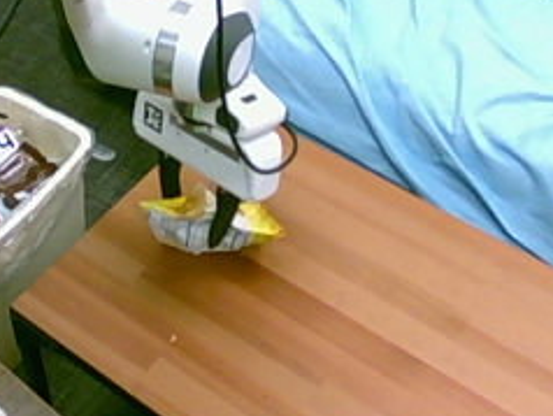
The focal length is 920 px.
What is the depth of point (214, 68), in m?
0.843
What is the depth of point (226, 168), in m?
0.992
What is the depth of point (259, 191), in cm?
96.9
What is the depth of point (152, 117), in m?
1.067
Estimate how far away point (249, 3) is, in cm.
91.5
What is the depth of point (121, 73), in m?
0.878
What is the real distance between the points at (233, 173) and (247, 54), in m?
0.153
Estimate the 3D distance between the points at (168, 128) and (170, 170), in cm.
5.8
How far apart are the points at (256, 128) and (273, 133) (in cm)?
3.3
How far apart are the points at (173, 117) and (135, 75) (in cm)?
17.5
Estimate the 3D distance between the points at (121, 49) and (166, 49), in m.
0.044
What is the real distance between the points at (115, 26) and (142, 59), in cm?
4.1
